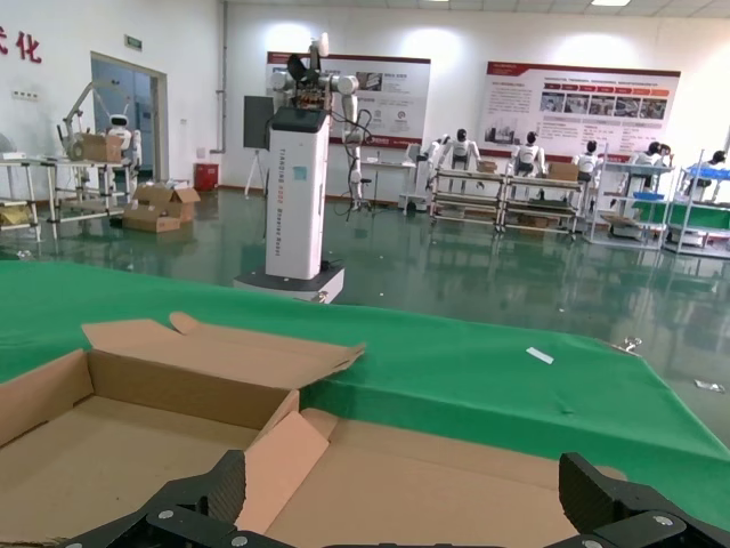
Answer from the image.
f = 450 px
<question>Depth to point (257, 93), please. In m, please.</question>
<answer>6.66 m from the camera.</answer>
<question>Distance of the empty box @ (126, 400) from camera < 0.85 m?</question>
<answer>Yes.</answer>
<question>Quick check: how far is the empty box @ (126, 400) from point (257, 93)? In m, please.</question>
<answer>That's roughly 6.95 m.</answer>
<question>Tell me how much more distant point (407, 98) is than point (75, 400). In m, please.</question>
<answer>Looks like 5.86 m.</answer>
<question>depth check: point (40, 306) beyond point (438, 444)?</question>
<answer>Yes.</answer>
